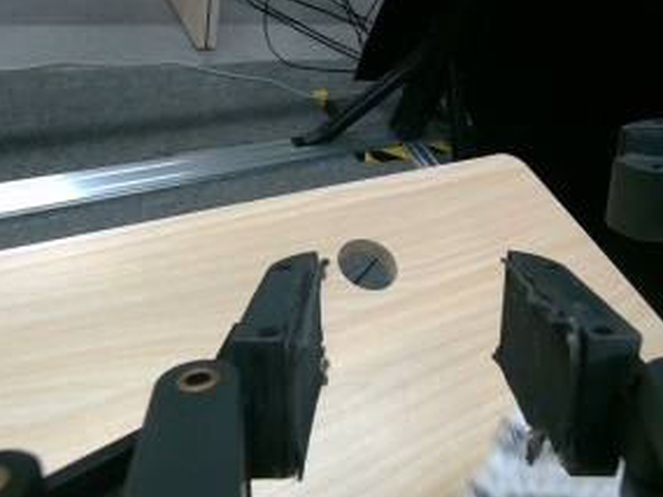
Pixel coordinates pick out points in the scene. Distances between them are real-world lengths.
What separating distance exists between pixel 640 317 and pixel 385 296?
251 millimetres

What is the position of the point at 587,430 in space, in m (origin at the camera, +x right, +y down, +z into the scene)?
(0.038, 0.027, 0.071)

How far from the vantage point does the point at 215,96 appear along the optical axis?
1.45 meters

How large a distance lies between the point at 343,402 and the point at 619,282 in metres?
0.31

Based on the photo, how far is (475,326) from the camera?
0.39 m

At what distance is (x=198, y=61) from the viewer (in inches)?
60.13

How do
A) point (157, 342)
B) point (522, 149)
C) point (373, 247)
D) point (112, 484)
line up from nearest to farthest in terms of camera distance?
point (112, 484), point (157, 342), point (373, 247), point (522, 149)

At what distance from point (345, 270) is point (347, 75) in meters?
1.40

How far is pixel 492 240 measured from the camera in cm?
45.1

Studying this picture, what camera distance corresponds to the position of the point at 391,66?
55.34 inches

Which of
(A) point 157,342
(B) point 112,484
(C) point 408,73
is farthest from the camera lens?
(C) point 408,73

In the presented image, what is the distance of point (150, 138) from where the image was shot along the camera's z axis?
1.30 metres

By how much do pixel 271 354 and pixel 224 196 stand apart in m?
1.20

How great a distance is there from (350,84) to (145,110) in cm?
64.4

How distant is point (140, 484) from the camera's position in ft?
0.16

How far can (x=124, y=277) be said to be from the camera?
1.120 ft

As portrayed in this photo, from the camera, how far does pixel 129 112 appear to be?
1331 millimetres

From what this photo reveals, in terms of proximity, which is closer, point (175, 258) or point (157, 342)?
point (157, 342)

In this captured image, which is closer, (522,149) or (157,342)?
(157,342)

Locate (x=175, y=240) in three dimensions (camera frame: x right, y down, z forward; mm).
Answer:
(-110, -6, 369)

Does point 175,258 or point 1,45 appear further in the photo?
point 1,45

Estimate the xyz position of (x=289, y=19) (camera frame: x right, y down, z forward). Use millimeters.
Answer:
(-142, -798, 1772)
